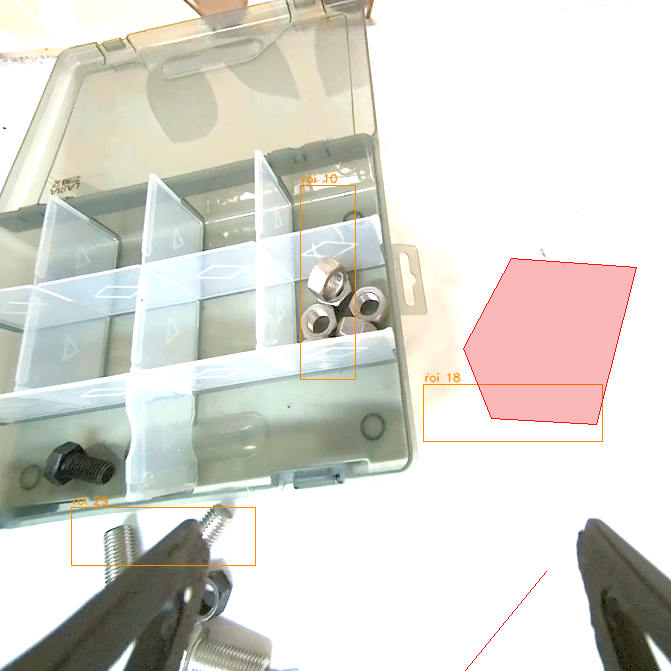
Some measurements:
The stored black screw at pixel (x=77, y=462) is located 25 cm from the end effector's fingertips.
